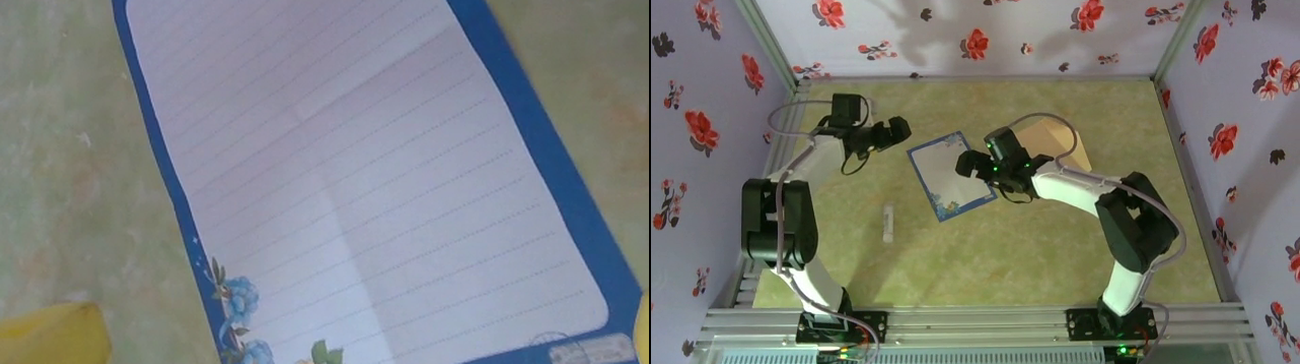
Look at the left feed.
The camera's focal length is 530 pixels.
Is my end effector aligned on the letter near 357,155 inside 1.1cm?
No.
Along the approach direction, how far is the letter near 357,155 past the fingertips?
0.106m.
